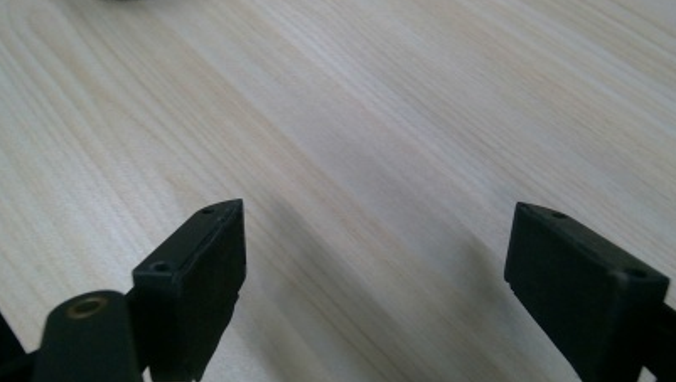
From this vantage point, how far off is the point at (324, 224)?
The depth is 12 cm.

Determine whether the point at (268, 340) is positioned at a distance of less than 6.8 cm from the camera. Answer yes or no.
No.

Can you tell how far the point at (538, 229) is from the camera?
Close to 8 cm.

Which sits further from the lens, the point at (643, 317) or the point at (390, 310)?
That would be the point at (390, 310).

